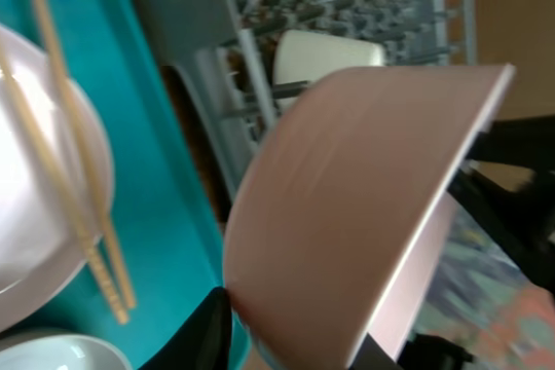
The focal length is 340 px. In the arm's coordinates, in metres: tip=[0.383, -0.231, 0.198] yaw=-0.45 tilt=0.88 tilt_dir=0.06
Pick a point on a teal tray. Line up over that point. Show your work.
Teal tray: at (168, 231)
Going straight down, the gripper lands at: (80, 223)
Offset right in the image ≈ 0.077 m
Offset up in the image ≈ -0.021 m
Image right, in the arm's axes = (cos(yaw), sin(yaw)) = (cos(-0.45), sin(-0.45)) = (0.900, -0.435)
Image up, in the arm's axes = (-sin(yaw), cos(yaw)) = (0.435, 0.900)
Move = offset right × image right + offset up × image up = 0.077 × (0.900, -0.435) + (-0.021) × (0.435, 0.900) = (0.060, -0.052) m
Target = tip + move = (0.383, -0.231) + (0.060, -0.052) = (0.443, -0.283) m
Length of the move = √(0.060² + (-0.052)²) = 0.079 m
Lined up to begin with (within 0.02 m)? 0.079 ≥ 0.02, so no
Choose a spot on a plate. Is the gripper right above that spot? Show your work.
Plate: at (72, 349)
Going straight down, the gripper lands at: (80, 223)
Offset right in the image ≈ -0.002 m
Offset up in the image ≈ -0.093 m
Image right, in the arm's axes = (cos(yaw), sin(yaw)) = (cos(-0.45), sin(-0.45)) = (0.900, -0.435)
Image up, in the arm's axes = (-sin(yaw), cos(yaw)) = (0.435, 0.900)
Move = offset right × image right + offset up × image up = -0.002 × (0.900, -0.435) + (-0.093) × (0.435, 0.900) = (-0.042, -0.083) m
Target = tip + move = (0.383, -0.231) + (-0.042, -0.083) = (0.341, -0.314) m
Length of the move = √((-0.042)² + (-0.083)²) = 0.093 m
Lined up (within 0.02 m)? 0.093 ≥ 0.02, so no
